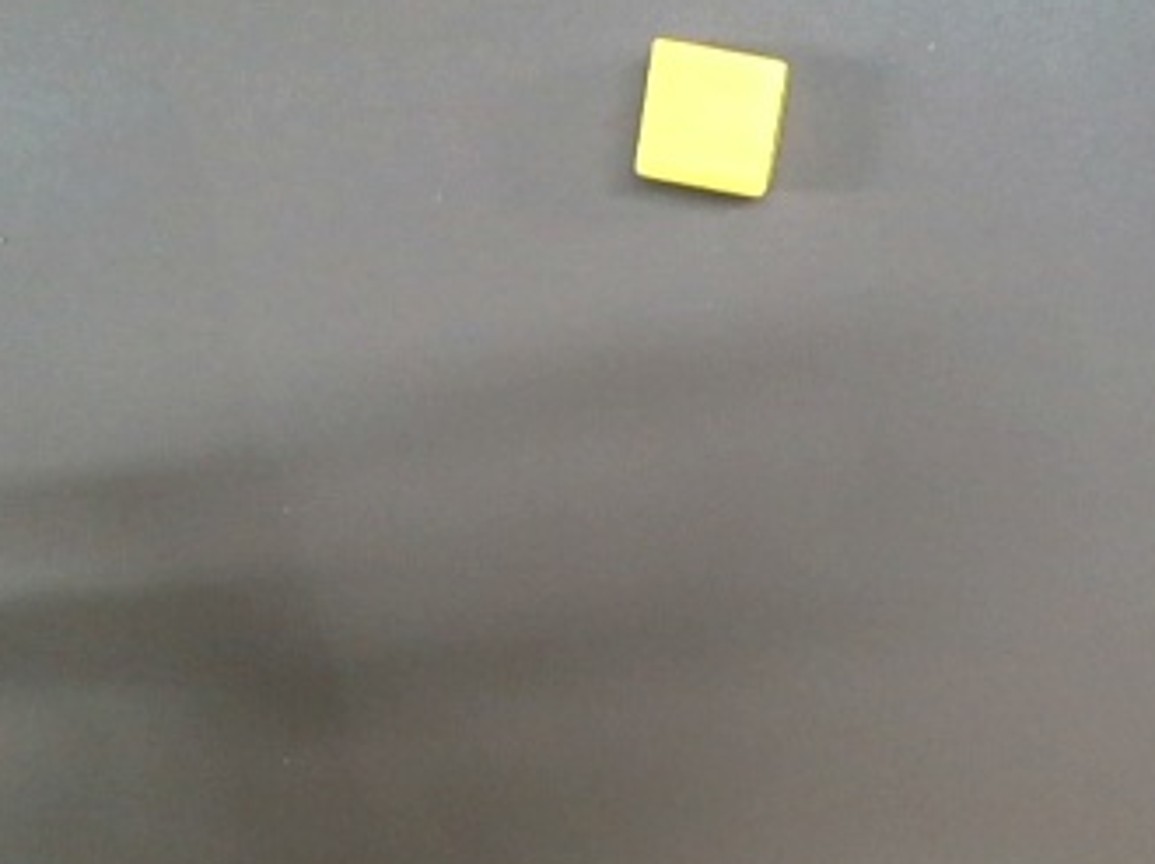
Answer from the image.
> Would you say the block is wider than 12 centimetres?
no
